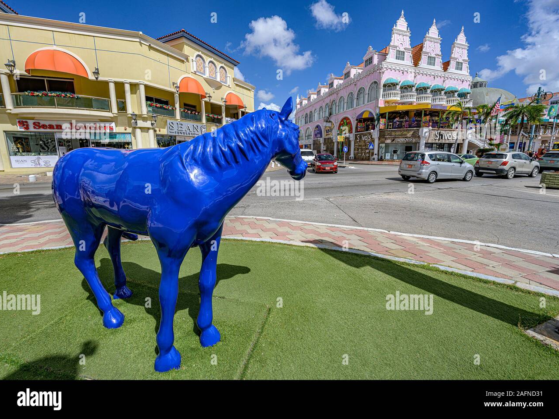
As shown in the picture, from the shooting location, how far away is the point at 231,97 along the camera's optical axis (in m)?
25.4

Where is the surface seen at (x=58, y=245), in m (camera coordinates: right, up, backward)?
(-3.85, -0.63, -4.38)

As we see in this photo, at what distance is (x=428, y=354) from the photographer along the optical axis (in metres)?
2.09

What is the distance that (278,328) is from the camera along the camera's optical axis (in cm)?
239

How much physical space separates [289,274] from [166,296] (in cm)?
190

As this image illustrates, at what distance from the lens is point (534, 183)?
1317 cm

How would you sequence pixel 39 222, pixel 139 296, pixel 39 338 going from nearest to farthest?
1. pixel 39 338
2. pixel 139 296
3. pixel 39 222

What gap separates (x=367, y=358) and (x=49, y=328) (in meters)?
2.86

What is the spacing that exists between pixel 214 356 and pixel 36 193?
40.2ft

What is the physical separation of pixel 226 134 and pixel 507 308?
3367mm

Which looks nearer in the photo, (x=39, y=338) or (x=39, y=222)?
(x=39, y=338)

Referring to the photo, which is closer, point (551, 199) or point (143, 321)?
point (143, 321)

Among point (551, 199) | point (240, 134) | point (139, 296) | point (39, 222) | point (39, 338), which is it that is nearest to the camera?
point (240, 134)

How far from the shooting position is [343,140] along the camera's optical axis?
3444 cm

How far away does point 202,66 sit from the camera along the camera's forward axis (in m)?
22.7

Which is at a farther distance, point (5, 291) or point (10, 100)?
point (10, 100)

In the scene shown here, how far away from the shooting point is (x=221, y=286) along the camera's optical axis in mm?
3116

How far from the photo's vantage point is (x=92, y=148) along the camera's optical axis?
2285 millimetres

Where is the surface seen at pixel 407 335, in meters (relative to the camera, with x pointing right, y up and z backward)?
(1.18, -1.16, -2.31)

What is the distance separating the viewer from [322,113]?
167 feet

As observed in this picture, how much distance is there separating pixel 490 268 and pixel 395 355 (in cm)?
267

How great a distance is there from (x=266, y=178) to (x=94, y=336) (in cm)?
1333

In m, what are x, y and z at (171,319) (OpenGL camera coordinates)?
(-0.82, -0.83, -1.90)
